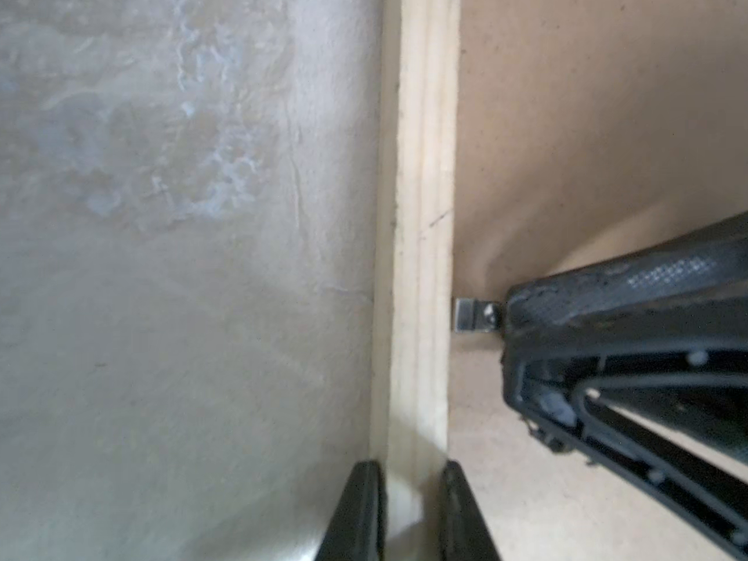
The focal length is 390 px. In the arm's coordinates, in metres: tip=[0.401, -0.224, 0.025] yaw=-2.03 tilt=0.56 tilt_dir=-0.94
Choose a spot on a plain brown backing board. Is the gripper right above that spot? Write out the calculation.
Plain brown backing board: at (650, 109)
Where the gripper would land: (397, 471)
Gap right in the image ≈ 0.077 m
Gap up in the image ≈ 0.094 m
Image right, in the arm's axes = (cos(yaw), sin(yaw)) = (cos(-2.03), sin(-2.03)) = (-0.443, -0.896)
Image up, in the arm's axes = (-sin(yaw), cos(yaw)) = (0.896, -0.443)
Move = gap right * image right + gap up * image up = 0.077 * (-0.443, -0.896) + 0.094 * (0.896, -0.443) = (0.050, -0.111) m
Target = tip + move = (0.401, -0.224) + (0.050, -0.111) = (0.451, -0.335) m
Length of the move = sqrt(0.050^2 + (-0.111)^2) = 0.122 m
Lined up (within 0.02 m)? 0.122 >= 0.02, so no
